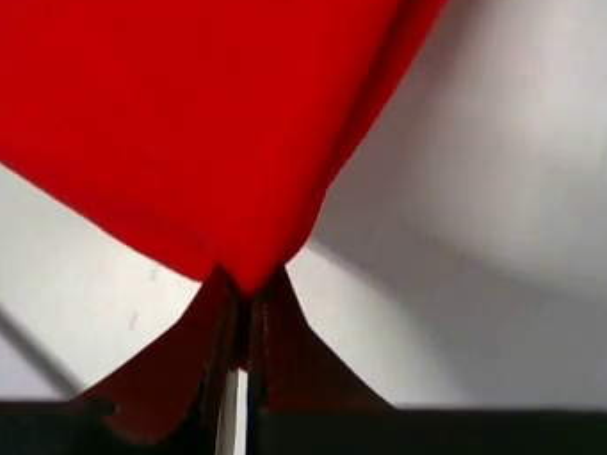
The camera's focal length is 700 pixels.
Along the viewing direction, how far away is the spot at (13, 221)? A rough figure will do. Around 0.32 meters
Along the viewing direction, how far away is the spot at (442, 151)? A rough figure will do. Around 0.17 meters
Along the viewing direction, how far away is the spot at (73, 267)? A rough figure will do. Around 0.30 meters
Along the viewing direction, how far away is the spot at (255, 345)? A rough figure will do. Around 0.10 meters
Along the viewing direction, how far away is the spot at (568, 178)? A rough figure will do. Around 0.15 meters
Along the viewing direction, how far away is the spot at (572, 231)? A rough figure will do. Around 0.15 meters
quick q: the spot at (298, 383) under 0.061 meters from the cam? No
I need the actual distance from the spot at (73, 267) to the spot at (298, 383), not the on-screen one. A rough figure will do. Around 0.24 meters
